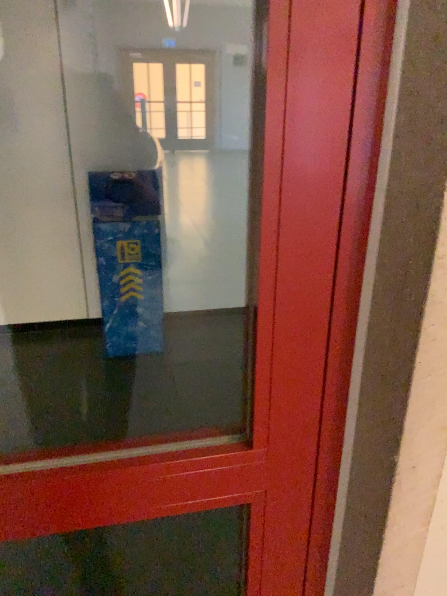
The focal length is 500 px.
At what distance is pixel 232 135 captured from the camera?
10.4 ft

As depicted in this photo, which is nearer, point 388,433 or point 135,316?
point 388,433

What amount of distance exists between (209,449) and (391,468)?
0.23 m

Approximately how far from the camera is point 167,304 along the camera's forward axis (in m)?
3.51

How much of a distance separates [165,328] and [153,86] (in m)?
1.53

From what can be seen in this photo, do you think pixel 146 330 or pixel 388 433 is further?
pixel 146 330

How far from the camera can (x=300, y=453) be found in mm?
676

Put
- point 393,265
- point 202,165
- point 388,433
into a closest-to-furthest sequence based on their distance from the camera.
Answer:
1. point 393,265
2. point 388,433
3. point 202,165

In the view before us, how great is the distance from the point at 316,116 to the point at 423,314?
242mm

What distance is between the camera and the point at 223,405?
2.65m

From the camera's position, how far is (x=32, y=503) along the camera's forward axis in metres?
0.62

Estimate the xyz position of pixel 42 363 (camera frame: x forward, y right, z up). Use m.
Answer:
(2.91, -1.06, -0.42)

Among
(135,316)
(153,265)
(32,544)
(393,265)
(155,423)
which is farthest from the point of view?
(135,316)

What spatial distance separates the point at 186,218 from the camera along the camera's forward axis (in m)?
3.29

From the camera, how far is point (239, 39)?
2963mm

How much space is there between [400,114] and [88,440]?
2196 mm

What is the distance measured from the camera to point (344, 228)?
565mm

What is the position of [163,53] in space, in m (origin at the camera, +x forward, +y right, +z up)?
(2.89, -0.35, 1.38)

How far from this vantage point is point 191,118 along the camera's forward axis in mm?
3062

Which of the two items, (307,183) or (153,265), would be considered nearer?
(307,183)

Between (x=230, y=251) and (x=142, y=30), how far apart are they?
1466mm

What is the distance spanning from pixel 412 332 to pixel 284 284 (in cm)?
15

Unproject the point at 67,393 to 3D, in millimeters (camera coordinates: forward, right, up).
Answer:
(2662, -829, -545)
